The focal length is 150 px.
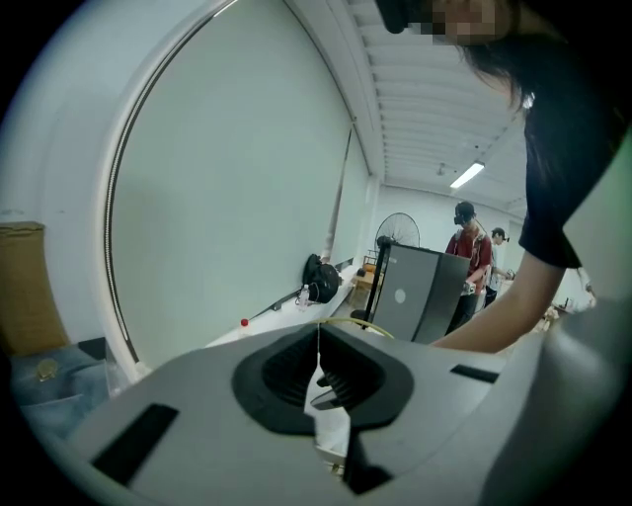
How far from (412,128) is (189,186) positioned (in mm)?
2742

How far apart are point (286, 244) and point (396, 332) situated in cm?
88.5

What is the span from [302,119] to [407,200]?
11.796 ft

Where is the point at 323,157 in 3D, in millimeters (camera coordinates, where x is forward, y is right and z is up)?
(1133, 62, 781)

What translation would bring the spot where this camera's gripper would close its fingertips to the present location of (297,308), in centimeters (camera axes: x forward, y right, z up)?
(104.2, -15.6, -42.3)

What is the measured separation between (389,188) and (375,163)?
1223 millimetres

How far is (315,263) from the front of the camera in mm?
1446

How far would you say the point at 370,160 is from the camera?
246.4 cm

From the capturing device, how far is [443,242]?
3.057 meters

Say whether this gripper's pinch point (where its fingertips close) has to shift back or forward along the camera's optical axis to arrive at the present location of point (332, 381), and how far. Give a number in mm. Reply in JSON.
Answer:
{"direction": "back", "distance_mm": 26}

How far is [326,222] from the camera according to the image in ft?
4.894

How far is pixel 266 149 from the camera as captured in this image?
2.012ft

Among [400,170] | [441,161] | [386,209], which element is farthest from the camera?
[386,209]

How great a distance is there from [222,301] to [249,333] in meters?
0.183

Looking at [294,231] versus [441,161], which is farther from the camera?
[441,161]

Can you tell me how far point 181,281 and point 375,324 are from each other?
44.37 inches

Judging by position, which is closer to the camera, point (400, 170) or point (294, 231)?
point (294, 231)

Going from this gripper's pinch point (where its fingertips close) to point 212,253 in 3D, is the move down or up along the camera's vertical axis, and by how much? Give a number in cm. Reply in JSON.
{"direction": "up", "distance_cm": 4.1}

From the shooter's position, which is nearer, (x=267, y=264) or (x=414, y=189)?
(x=267, y=264)

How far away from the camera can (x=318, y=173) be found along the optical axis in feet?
3.696

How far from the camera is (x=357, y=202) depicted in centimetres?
248.7

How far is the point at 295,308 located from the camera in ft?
3.763

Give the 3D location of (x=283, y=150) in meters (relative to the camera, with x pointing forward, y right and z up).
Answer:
(0.720, -0.176, 0.548)

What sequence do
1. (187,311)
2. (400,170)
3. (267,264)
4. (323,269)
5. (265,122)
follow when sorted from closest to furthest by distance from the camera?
1. (187,311)
2. (265,122)
3. (267,264)
4. (323,269)
5. (400,170)

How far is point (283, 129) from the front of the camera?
2.192 feet

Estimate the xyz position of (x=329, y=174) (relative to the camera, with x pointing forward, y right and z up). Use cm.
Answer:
(130.6, 12.5, 71.4)

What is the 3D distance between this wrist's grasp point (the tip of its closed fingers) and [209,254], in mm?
555
